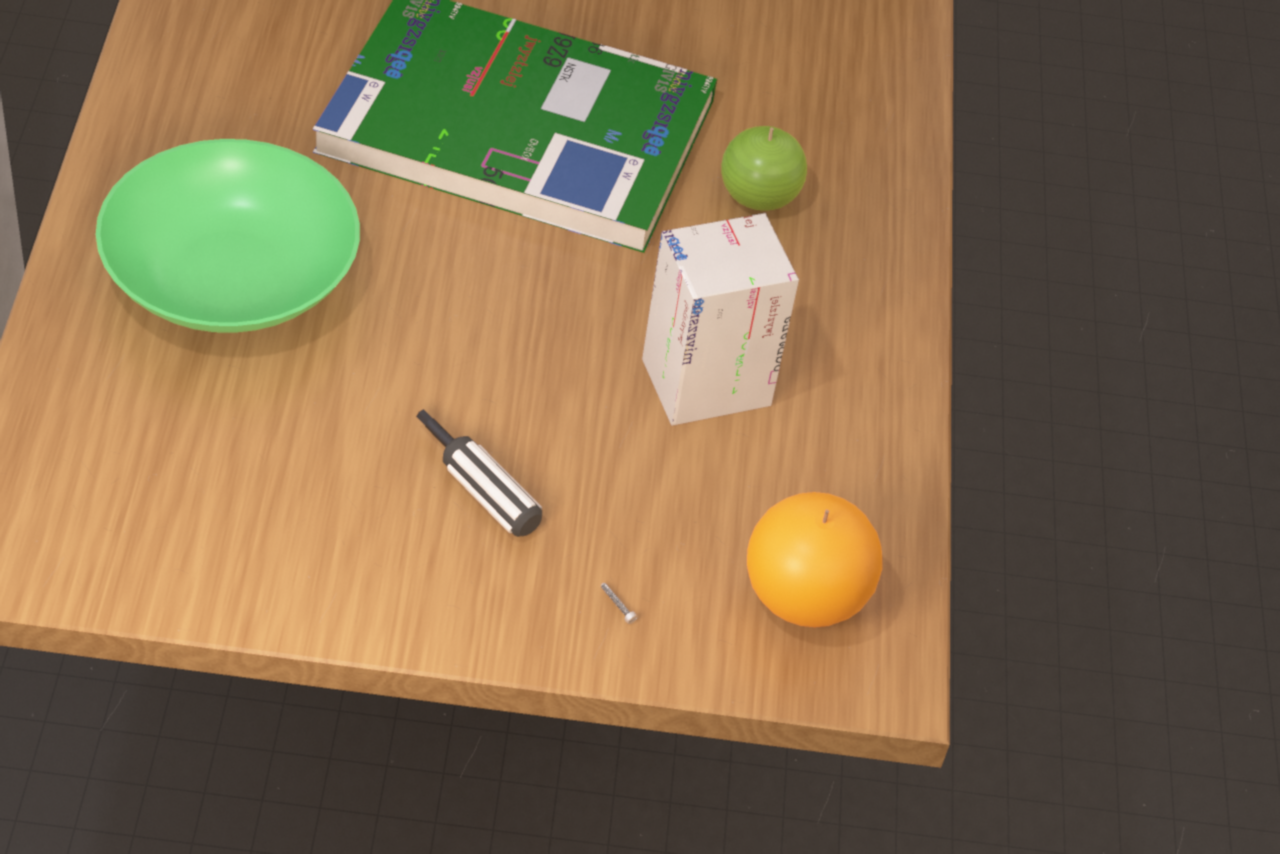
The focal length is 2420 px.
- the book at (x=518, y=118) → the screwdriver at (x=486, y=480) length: 0.33 m.
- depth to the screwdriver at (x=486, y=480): 1.51 m.
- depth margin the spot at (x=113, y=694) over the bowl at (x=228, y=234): 0.57 m.
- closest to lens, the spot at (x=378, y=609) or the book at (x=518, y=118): The spot at (x=378, y=609).
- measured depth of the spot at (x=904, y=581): 1.53 m.
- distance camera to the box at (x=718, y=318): 1.52 m.
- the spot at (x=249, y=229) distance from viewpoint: 1.66 m.
